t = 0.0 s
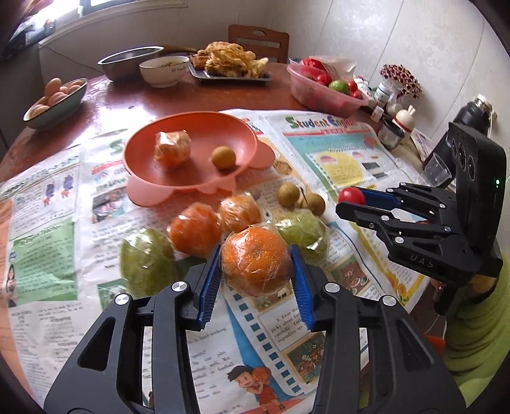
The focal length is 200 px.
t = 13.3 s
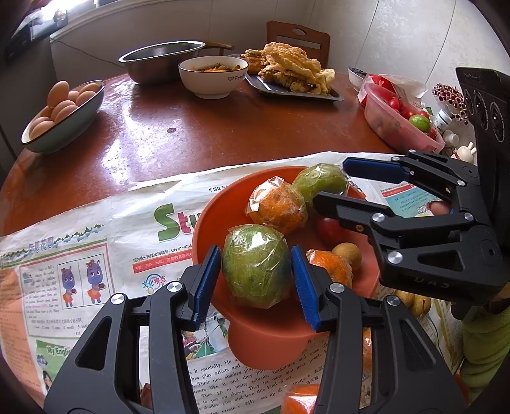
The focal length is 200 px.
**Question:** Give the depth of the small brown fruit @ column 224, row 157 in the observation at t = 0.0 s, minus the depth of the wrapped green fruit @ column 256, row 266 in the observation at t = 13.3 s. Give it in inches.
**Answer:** 3.9 in

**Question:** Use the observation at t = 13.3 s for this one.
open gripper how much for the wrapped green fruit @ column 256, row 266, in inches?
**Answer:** 1.6 in

